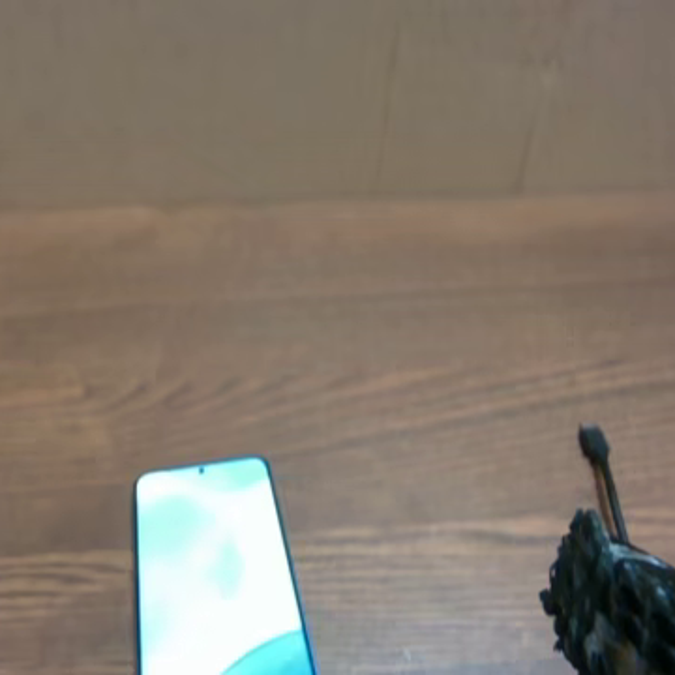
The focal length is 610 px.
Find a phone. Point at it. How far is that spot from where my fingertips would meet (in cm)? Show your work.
Where the fingertips would meet: pixel (271, 554), depth: about 9.5 cm
Phone: pixel (220, 599), depth: about 27.9 cm
Forward = object depth - fingertip depth = 27.9 - 9.5 = 18.4 cm
Right of the fingertips: about -2.5 cm
Down from the fingertips: about 8.6 cm
Distance = sqrt(forward^2 + right^2 + down^2) = sqrt(18.4^2 + (-2.5)^2 + 8.6^2) = 20.5 cm
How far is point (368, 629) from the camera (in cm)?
27.9
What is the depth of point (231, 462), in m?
0.341
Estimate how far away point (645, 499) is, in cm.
33.6
